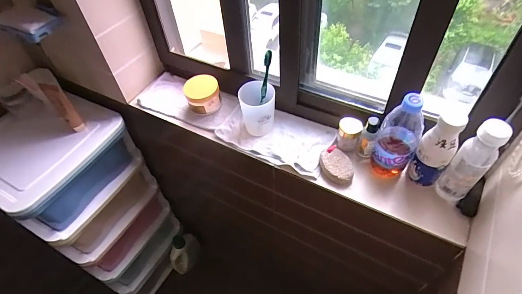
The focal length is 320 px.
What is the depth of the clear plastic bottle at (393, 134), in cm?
60.1
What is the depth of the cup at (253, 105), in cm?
71.6
